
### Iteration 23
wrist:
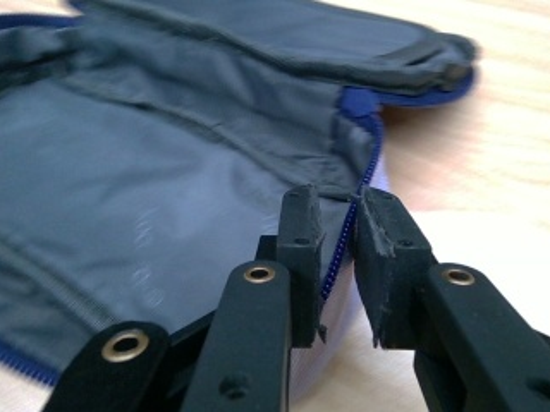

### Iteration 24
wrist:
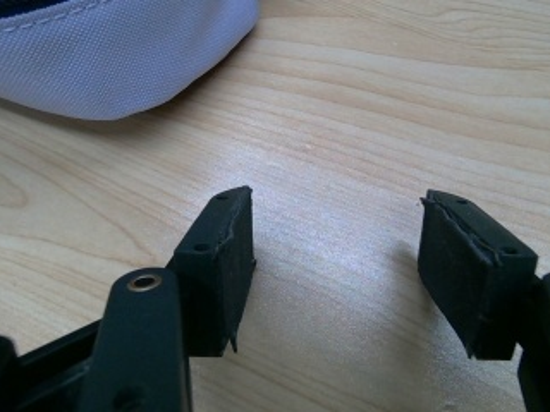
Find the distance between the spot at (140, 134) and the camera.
5.4 inches.

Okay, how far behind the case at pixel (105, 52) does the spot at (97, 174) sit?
0.8 inches.

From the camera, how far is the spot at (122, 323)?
2.3 inches.

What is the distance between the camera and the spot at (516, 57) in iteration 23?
7.6 inches.

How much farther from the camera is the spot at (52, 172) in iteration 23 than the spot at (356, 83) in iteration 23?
1.4 inches.

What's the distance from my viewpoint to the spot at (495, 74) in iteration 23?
7.4 inches.

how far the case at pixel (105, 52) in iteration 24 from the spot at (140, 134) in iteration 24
1.3 inches.

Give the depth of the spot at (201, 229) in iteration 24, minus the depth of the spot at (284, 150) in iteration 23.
-3.6 inches.

